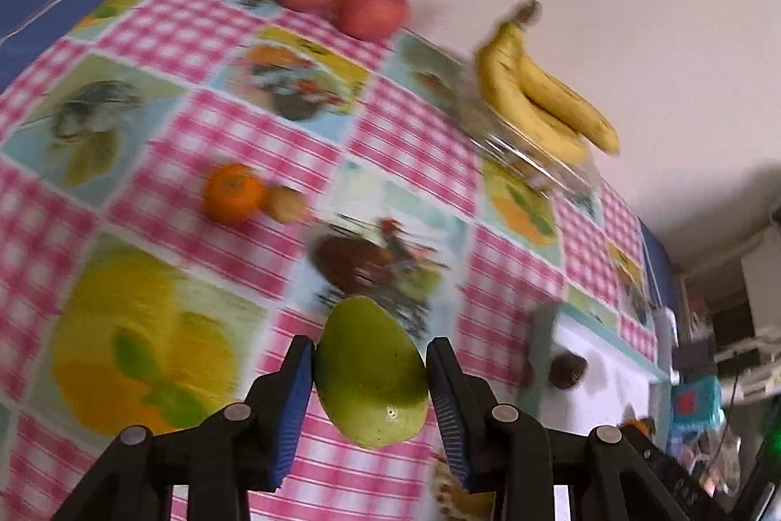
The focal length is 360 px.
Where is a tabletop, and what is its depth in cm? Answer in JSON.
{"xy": [198, 34], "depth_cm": 24.8}
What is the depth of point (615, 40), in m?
0.315
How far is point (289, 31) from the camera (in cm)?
29.9
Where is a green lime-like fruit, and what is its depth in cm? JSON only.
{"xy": [371, 374], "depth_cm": 10.0}
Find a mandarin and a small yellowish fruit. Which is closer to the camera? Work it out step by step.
Mandarin: pixel (233, 192), depth: about 18.8 cm
Small yellowish fruit: pixel (288, 204), depth: about 21.1 cm
Comparison: 18.8 < 21.1
Answer: mandarin
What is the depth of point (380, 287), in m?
0.239
